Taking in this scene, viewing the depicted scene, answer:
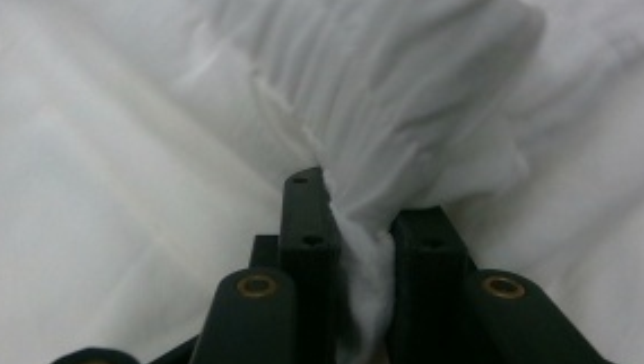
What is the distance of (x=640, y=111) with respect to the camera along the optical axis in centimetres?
13.6

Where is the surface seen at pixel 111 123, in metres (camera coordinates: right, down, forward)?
(-0.056, -0.016, 0.129)

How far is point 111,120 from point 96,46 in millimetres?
29

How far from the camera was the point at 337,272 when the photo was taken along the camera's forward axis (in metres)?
0.078

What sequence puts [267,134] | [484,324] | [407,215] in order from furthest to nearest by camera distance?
1. [267,134]
2. [407,215]
3. [484,324]

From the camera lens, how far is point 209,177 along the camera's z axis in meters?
0.117

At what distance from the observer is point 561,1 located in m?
0.155

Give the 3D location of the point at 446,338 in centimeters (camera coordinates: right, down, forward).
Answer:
(2.0, 2.5, 7.8)

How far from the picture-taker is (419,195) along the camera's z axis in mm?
92

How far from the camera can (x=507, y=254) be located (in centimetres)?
10.0

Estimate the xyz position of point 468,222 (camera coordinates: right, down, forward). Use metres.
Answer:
(0.030, 0.008, 0.102)

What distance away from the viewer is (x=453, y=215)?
0.099 meters

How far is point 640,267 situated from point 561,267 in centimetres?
3.3

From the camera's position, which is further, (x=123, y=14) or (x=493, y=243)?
(x=123, y=14)

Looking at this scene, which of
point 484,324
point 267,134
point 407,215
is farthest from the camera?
point 267,134

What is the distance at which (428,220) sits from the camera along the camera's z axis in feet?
0.279

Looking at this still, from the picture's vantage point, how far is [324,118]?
10.3cm

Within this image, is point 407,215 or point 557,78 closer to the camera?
point 407,215

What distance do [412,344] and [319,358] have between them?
1.5cm

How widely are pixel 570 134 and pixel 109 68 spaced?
12.1cm

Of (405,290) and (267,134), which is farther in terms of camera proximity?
(267,134)
